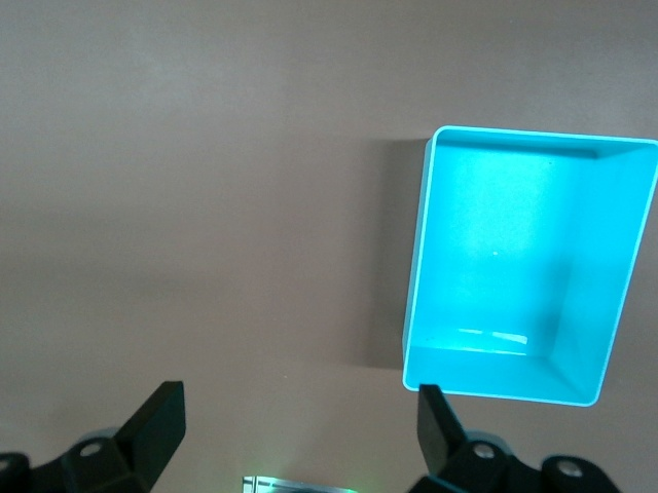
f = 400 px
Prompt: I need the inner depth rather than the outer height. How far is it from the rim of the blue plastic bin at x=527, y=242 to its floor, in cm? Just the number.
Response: 10.3

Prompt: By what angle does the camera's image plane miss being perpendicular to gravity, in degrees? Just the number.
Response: 14

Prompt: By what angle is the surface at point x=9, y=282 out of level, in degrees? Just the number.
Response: 0

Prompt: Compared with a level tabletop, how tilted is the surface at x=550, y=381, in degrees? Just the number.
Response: 90

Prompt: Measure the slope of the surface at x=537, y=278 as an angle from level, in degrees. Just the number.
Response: 1

